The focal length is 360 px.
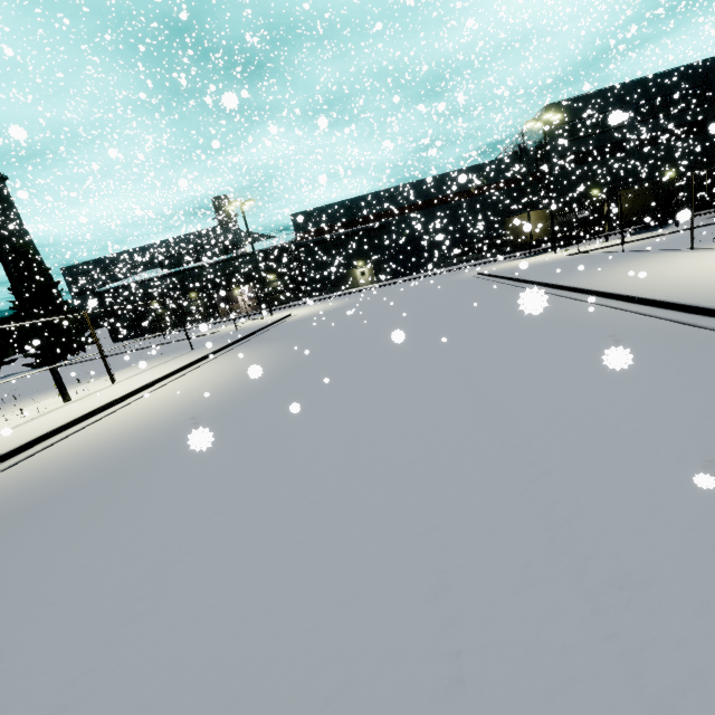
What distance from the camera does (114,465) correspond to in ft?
22.0

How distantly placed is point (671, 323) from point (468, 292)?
12405 millimetres

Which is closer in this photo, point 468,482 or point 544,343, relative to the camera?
point 468,482

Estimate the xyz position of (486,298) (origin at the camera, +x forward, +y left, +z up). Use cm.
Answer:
(1583, -571, 260)

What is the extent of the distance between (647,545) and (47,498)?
8082mm

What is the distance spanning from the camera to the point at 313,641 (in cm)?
255

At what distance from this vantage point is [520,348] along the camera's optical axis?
802 centimetres

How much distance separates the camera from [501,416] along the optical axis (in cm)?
516

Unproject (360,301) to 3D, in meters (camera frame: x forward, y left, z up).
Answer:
(29.42, -0.23, 4.64)

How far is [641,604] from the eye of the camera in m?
2.30

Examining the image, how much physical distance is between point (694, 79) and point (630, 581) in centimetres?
5797

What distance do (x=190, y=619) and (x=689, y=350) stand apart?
782cm

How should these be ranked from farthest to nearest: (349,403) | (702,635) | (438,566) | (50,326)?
(50,326) > (349,403) > (438,566) > (702,635)

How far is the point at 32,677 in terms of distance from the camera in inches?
110

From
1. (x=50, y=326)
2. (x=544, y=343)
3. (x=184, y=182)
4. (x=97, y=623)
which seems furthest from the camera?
(x=50, y=326)

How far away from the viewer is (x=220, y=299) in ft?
169

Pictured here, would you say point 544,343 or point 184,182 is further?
point 544,343

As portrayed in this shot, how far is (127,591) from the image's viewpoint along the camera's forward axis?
3453 mm

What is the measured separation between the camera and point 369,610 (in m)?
2.69

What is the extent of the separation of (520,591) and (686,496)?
5.82ft

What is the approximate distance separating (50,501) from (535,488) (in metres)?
7.22

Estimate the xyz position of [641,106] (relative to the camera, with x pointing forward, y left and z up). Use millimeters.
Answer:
(39125, -31117, 27449)
